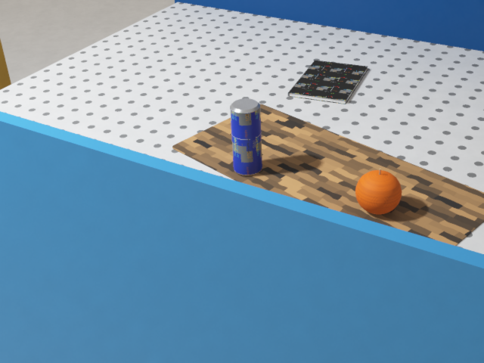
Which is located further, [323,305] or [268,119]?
[268,119]

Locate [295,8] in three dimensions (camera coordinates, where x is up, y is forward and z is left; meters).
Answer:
(0.481, 1.926, -0.148)

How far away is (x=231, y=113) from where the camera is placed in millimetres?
1203

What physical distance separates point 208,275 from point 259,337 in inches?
3.84

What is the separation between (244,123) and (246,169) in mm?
94

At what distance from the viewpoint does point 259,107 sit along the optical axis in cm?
119.9

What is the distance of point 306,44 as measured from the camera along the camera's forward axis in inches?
70.44

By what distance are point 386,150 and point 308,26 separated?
0.699 metres

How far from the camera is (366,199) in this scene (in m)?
1.109

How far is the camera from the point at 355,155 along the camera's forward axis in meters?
1.304

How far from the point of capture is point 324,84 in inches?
61.39

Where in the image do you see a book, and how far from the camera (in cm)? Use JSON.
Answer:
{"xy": [328, 82], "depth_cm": 156.9}

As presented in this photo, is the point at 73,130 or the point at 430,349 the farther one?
the point at 73,130

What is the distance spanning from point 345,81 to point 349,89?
0.045 m

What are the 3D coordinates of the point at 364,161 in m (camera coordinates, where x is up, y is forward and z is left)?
(0.037, 1.284, -0.228)

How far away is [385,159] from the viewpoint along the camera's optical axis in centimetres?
128.8

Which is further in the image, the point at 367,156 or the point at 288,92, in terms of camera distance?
the point at 288,92

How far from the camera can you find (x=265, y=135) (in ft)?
4.543
